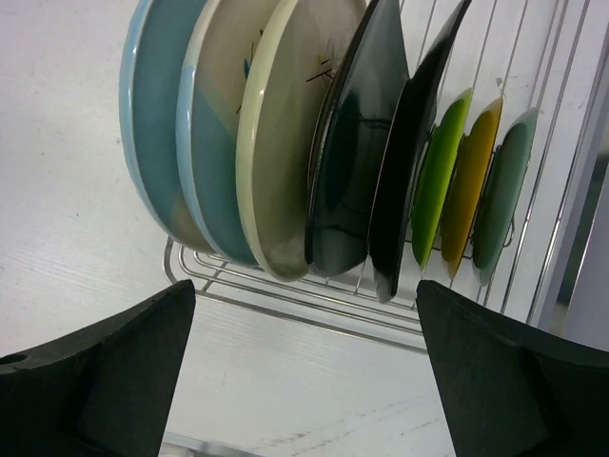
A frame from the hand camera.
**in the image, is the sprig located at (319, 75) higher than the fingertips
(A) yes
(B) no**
(A) yes

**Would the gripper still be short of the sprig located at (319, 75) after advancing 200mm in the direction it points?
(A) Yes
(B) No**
(B) No

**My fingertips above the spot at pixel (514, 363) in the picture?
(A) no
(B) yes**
(B) yes

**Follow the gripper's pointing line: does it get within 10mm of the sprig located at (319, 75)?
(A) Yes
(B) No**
(B) No

